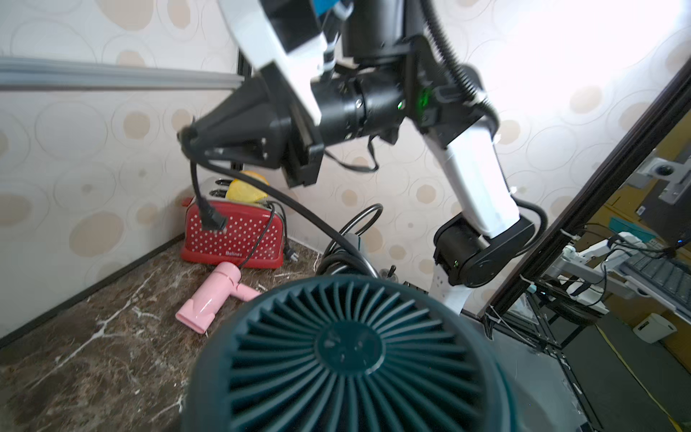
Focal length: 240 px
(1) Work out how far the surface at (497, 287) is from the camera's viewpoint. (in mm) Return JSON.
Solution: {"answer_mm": 811}
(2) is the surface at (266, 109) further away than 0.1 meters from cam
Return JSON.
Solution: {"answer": true}
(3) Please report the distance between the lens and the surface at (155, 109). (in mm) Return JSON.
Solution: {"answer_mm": 568}
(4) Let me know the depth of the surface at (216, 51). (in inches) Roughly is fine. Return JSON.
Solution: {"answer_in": 26}
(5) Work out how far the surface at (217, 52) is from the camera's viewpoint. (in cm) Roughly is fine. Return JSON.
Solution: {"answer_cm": 66}
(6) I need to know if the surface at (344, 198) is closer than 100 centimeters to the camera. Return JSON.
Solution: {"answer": true}
